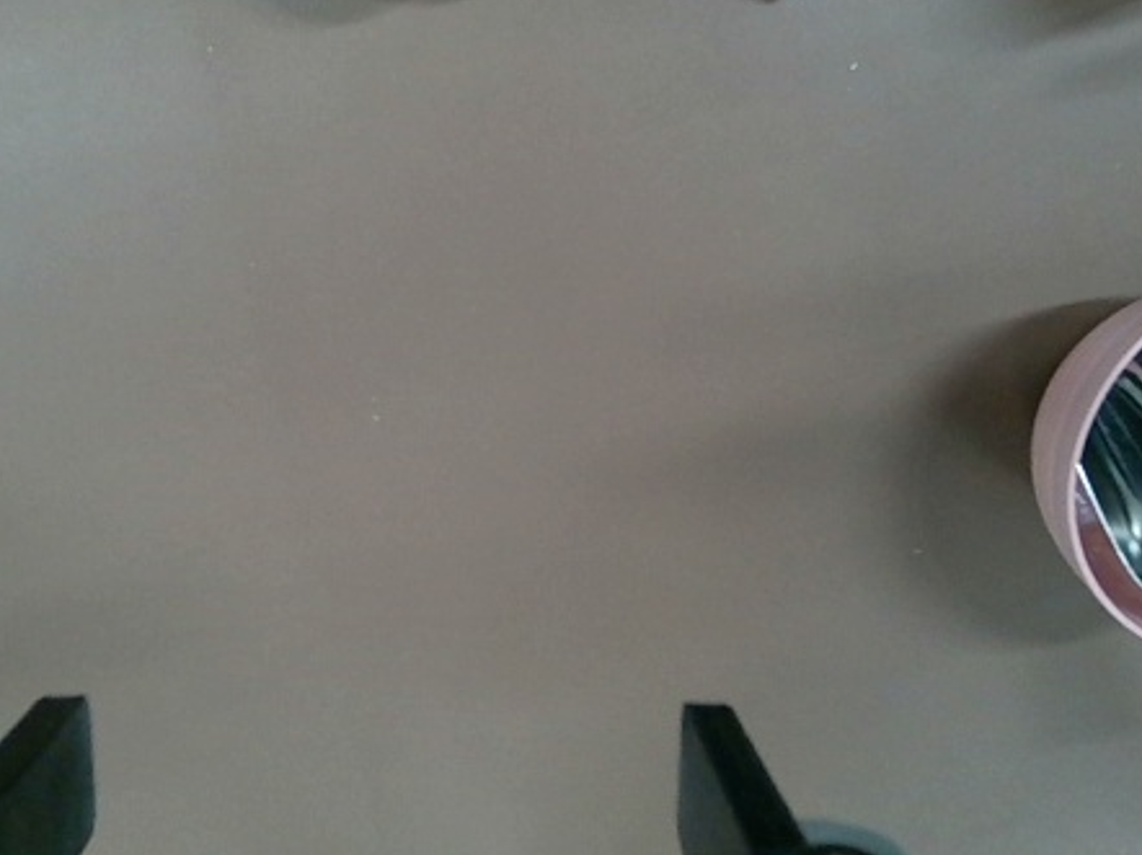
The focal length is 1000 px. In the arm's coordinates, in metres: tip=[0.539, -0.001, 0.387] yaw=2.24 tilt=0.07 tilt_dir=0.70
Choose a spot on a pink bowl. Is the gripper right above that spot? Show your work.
Pink bowl: at (1078, 391)
Going straight down, the gripper lands at: (432, 343)
Gap right in the image ≈ 0.315 m
Gap up in the image ≈ -0.014 m
Image right, in the arm's axes = (cos(yaw), sin(yaw)) = (cos(2.24), sin(2.24)) = (-0.620, 0.784)
Image up, in the arm's axes = (-sin(yaw), cos(yaw)) = (-0.784, -0.620)
Move = gap right * image right + gap up * image up = 0.315 * (-0.620, 0.784) + (-0.014) * (-0.784, -0.620) = (-0.184, 0.256) m
New position = tip + move = (0.539, -0.001) + (-0.184, 0.256) = (0.355, 0.255) m
Length of the move = sqrt((-0.184)^2 + 0.256^2) = 0.315 m
Lined up (within 0.02 m)? 0.315 >= 0.02, so no
